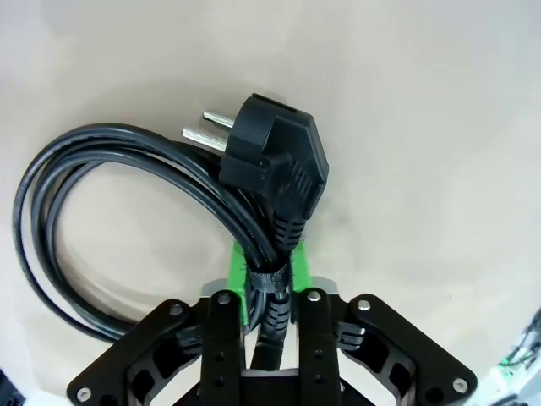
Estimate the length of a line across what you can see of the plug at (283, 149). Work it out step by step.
Physical size ≈ 3.7 cm
Edges: (239, 188), (315, 122)
Size in the image = √((315 − 239)² + (188 − 122)²) = 101 px
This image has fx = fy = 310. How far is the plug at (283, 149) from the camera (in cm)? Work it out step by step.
Depth = focal length × physical size ÷ size in the image = 310 × 3.7 ÷ 101 = 11.4 cm
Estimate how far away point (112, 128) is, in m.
0.11
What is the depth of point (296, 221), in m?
0.13
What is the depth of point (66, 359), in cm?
20.6
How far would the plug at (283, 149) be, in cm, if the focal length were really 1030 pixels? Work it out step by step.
Depth = focal length × physical size ÷ size in the image = 1030 × 3.7 ÷ 101 = 37.7 cm
